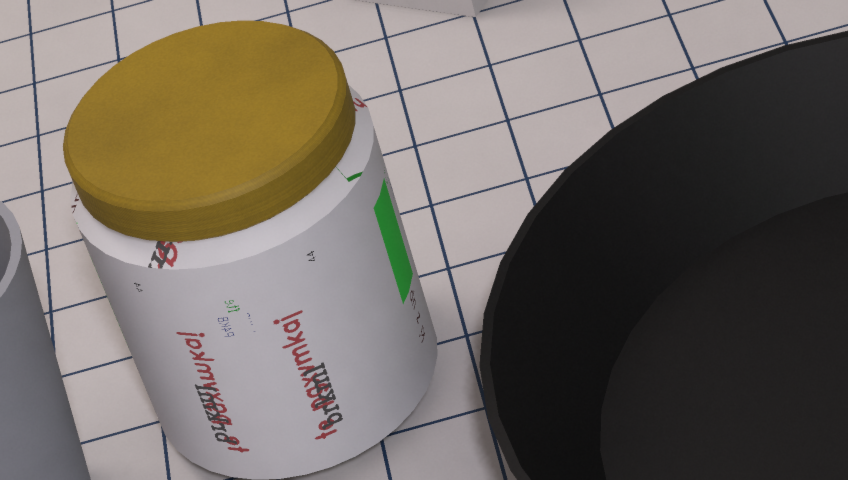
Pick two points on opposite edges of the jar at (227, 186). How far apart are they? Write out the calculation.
Physical size ~ 13.4 cm
Endpoints: (181, 31), (313, 471)
Apparent size = sqrt((313 - 181)**2 + (471 - 31)**2) = 459 px
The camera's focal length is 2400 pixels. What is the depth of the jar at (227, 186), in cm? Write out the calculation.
Distance from the camera = focal length * physical size / apparent size = 2400 * 13.4 / 459 = 70.1 cm
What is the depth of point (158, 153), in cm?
65.8
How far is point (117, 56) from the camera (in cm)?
89.3
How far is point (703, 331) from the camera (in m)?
0.715
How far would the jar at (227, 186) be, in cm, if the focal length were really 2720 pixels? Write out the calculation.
Distance from the camera = focal length * physical size / apparent size = 2720 * 13.4 / 459 = 79.4 cm
